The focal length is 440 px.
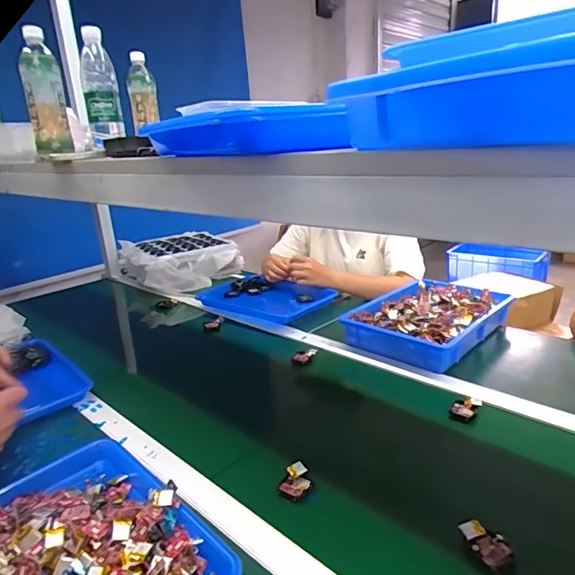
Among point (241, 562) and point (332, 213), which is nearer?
point (332, 213)

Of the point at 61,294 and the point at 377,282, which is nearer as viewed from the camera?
the point at 377,282

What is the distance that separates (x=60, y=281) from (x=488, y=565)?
5.892 feet

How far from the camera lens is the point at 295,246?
1.418 metres

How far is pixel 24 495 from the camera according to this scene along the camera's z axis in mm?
567

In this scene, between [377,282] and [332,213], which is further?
[377,282]

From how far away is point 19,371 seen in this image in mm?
887

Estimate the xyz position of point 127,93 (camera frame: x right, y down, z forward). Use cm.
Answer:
(-33.4, -40.6, 92.6)

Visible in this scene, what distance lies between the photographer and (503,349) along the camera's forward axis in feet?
3.105

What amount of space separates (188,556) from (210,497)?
0.162 meters

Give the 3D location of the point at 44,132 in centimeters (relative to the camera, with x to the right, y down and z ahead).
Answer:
(-40.4, -25.8, 73.7)

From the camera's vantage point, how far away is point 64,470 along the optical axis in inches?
23.67

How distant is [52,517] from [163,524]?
126 mm

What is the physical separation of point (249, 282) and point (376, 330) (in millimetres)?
452

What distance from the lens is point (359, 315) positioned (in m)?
0.926

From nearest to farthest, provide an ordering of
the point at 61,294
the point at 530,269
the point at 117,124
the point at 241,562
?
the point at 241,562, the point at 117,124, the point at 61,294, the point at 530,269

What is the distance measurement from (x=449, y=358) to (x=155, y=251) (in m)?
0.929

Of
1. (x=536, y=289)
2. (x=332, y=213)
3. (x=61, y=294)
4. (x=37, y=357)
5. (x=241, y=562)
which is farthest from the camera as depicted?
(x=536, y=289)

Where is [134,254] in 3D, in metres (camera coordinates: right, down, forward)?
(-0.473, -0.101, 1.366)

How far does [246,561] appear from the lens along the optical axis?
0.450 m

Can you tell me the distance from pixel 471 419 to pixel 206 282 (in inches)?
35.19

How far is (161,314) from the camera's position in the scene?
125.4cm

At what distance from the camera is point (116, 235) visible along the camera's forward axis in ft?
4.986
